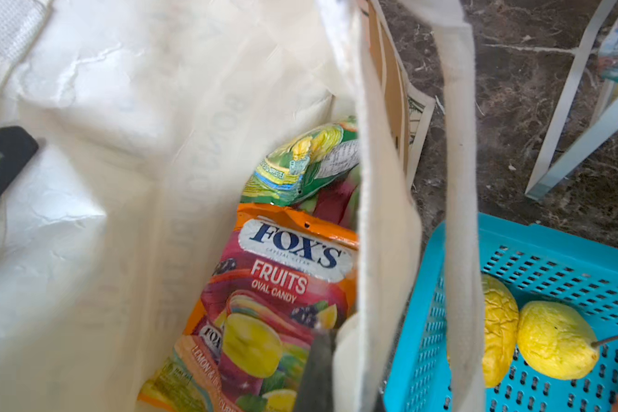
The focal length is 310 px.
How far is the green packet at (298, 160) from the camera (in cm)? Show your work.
Physical span ~ 4.7 cm
Edges: (288, 142), (315, 192)
Apparent span = sqrt((315 - 288)**2 + (192 - 142)**2) = 57 px
Distance = focal length * physical span / apparent span = 310 * 4.7 / 57 = 25.6 cm
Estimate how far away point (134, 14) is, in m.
0.181
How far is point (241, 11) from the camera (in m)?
0.210
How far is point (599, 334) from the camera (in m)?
0.268
